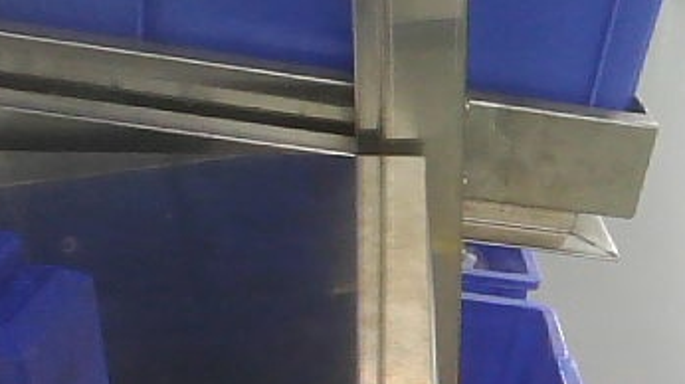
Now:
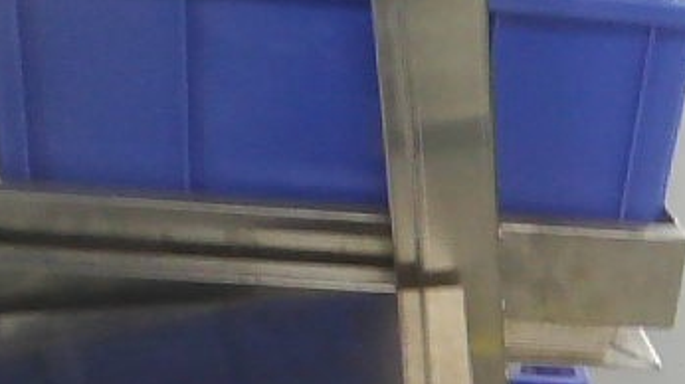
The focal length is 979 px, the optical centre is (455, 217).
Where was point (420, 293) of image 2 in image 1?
[380, 160]
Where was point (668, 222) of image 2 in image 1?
[638, 112]
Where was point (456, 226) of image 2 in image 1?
[421, 93]
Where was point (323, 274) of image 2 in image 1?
[280, 135]
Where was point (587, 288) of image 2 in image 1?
[550, 170]
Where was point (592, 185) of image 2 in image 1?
[564, 65]
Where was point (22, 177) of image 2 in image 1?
out of view
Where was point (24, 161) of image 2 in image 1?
out of view
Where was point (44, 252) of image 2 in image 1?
out of view
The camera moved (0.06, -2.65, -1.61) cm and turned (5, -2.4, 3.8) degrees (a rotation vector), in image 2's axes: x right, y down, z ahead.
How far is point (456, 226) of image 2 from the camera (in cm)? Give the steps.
Match in image 1: (421, 93)
Lens distortion: small
With the camera's turn undone = (421, 93) rotated by (-5, 2.4, -3.8) degrees = (457, 180)
Parallax in y = 180 − 226 = -46 px
Pixels from centre = 180 − 217 = -37 px
Depth = (focal length × move down − pixels from centre × move ahead) ÷ parallax = (979 × (-2.65) − (-37) × (-1.61)) ÷ (-46) = (-2594.35 − 59.57) ÷ (-46) = -2653.92 ÷ (-46) = 57.7 cm
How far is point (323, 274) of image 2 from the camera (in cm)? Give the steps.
Match in image 1: (280, 135)
Lens distortion: small
With the camera's turn undone = (280, 135) rotated by (-5, 2.4, -3.8) degrees = (320, 231)
Parallax in y = 231 − 274 = -43 px
Pixels from centre = 231 − 217 = 14 px
Depth = (focal length × move down − pixels from centre × move ahead) ÷ parallax = (979 × (-2.65) − 14 × (-1.61)) ÷ (-43) = (-2594.35 − (-22.54)) ÷ (-43) = -2571.81 ÷ (-43) = 59.8 cm
